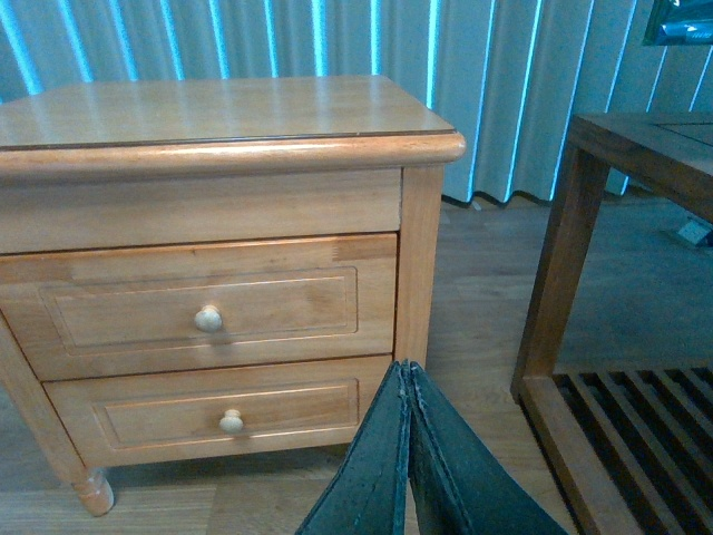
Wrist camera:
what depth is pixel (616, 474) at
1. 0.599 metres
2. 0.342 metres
1
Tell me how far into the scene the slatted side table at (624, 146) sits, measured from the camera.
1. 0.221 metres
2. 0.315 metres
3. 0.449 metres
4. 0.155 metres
3
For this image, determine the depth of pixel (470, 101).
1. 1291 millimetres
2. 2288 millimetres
1
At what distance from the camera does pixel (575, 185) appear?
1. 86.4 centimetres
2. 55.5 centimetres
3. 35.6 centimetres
2
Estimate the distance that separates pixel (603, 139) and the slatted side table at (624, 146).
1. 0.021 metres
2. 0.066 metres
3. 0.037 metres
3
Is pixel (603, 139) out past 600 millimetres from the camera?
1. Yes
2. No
2
